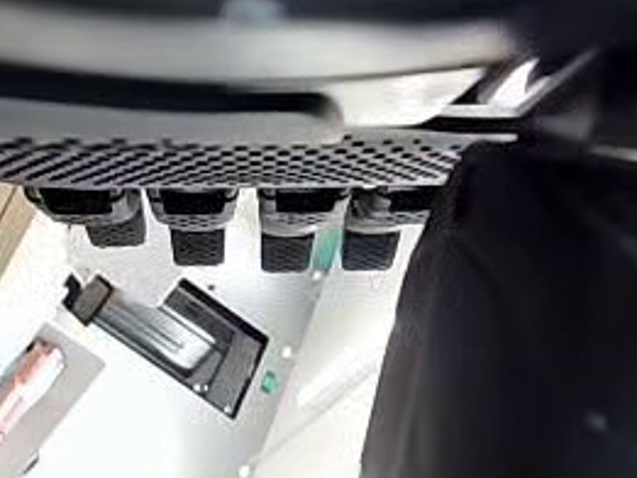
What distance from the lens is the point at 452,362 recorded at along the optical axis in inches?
2.28

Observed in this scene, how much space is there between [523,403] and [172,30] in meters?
0.04

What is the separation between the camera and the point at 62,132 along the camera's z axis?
0.06 metres

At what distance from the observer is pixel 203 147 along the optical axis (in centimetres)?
6.6

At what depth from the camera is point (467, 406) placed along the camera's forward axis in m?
0.06

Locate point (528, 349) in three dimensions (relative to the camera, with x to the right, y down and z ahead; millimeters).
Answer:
(15, 8, 52)

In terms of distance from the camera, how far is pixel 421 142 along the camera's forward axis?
67mm

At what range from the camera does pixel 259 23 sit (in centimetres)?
5.0

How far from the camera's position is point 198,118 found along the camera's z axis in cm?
5.7

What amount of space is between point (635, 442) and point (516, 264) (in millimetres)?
16

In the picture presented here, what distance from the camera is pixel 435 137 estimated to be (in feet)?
0.21

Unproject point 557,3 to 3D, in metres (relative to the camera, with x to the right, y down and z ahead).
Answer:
(0.014, -0.014, 0.047)

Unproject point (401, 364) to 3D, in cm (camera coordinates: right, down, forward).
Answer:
(0.8, 1.2, 6.7)

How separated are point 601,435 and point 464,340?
0.01 m

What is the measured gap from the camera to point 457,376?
57 mm
